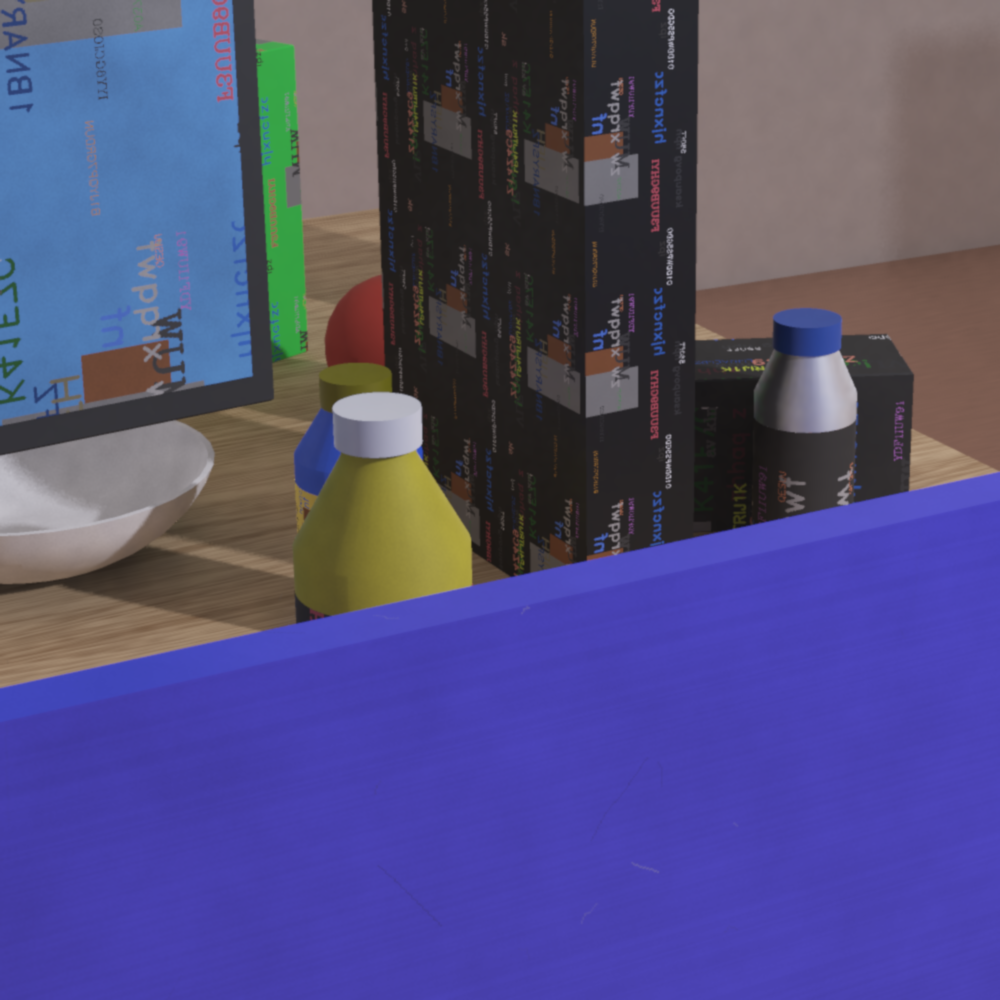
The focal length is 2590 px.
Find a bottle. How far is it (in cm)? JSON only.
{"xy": [803, 420], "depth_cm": 113.0}
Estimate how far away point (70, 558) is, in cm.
112.2
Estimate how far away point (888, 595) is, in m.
0.79
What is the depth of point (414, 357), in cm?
119.9
